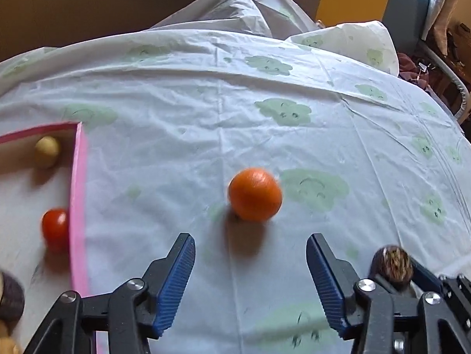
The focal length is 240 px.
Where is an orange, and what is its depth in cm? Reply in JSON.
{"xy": [254, 195], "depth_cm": 15.7}
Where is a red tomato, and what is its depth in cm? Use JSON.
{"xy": [55, 226], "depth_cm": 11.3}
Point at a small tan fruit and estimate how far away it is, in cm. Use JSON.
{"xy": [47, 151], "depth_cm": 14.1}
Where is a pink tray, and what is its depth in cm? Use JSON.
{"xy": [78, 182], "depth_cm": 13.9}
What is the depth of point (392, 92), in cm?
37.2
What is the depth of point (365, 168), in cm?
24.1
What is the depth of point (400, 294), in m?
0.150
